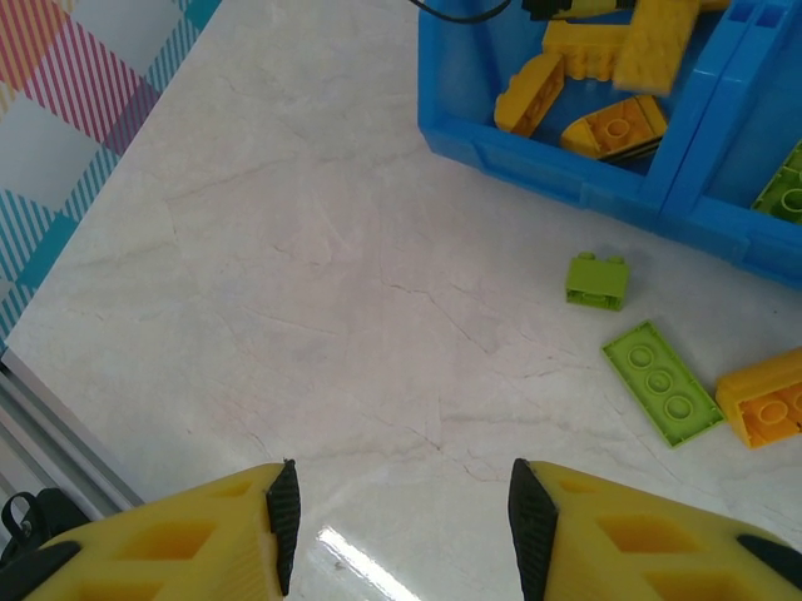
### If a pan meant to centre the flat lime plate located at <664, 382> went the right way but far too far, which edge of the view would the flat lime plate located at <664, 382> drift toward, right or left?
left

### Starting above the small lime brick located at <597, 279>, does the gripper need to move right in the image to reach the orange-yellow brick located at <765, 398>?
yes

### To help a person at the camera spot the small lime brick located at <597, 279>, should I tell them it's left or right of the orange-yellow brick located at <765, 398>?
left

